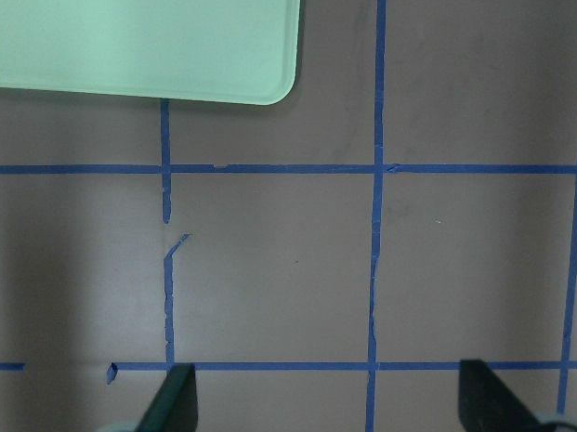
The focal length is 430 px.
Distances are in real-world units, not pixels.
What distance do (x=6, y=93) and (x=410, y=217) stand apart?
1.545 ft

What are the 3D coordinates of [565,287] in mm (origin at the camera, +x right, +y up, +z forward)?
(325, -84, 501)

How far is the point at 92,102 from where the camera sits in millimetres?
477

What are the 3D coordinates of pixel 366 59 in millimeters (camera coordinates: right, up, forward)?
(85, 171, 471)

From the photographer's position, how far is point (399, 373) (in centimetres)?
51.4

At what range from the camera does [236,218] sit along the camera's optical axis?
1.615 ft

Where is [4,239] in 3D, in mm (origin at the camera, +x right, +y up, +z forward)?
(-326, -27, 495)

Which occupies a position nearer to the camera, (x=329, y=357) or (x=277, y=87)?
(x=277, y=87)

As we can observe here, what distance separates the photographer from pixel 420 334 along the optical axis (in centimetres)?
50.9

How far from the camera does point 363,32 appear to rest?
468mm

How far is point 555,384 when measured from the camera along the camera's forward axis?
516 mm

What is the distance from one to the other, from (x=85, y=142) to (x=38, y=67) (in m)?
0.093

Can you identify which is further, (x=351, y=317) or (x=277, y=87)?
(x=351, y=317)

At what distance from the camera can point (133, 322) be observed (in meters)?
0.507

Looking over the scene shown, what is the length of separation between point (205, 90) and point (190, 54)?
0.137ft

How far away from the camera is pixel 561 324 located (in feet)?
1.663

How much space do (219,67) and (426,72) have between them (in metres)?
0.226

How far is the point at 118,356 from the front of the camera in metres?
0.512

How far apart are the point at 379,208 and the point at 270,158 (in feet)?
0.446

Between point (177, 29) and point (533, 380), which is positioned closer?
point (177, 29)

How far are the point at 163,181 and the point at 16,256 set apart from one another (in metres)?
0.194
